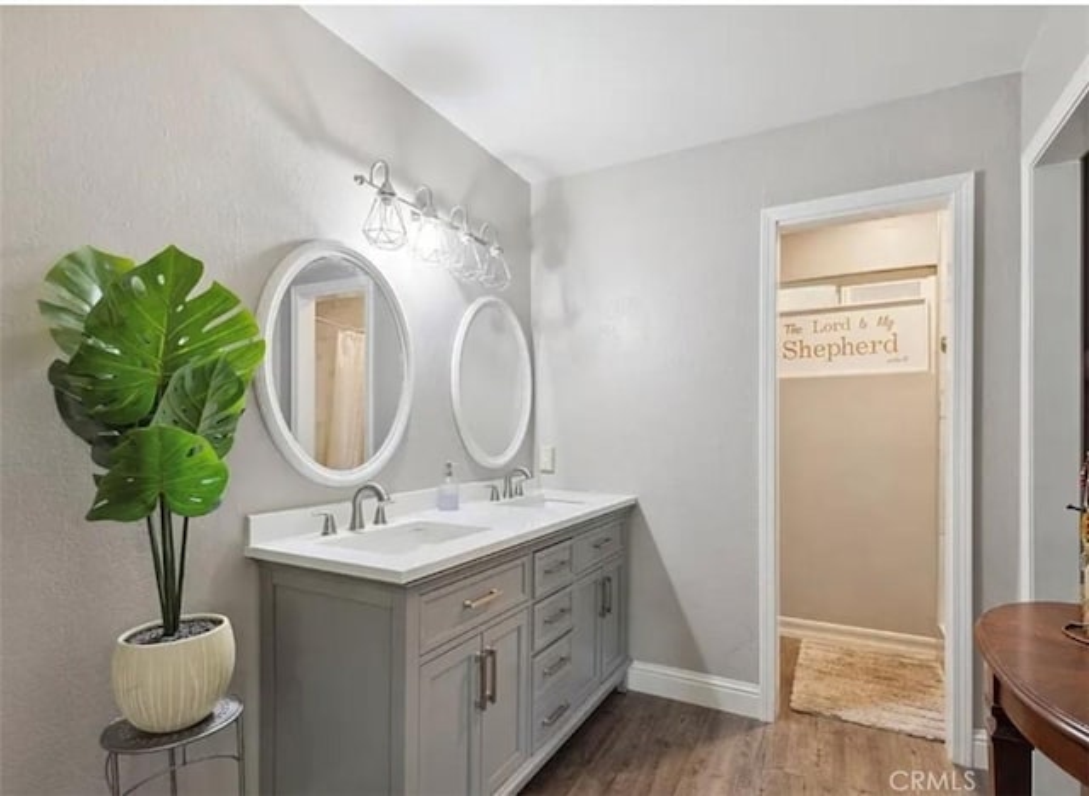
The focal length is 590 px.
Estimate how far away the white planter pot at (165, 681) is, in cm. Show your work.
Edge pixels: (111, 671), (234, 671)
Real size ≈ 24.7 cm
Apparent size = 234 - 111 = 123 px
Depth = focal length × real size / apparent size = 590 × 24.7 / 123 = 118.5 cm
